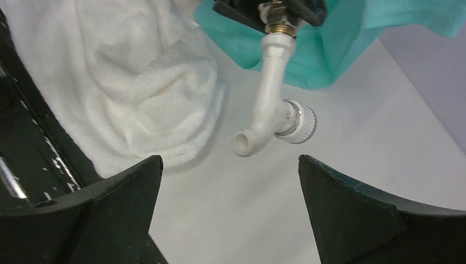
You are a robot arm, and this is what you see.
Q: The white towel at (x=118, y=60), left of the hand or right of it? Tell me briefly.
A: From what I can see, left.
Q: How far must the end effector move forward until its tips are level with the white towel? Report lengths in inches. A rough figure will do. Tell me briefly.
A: Close to 10 inches.
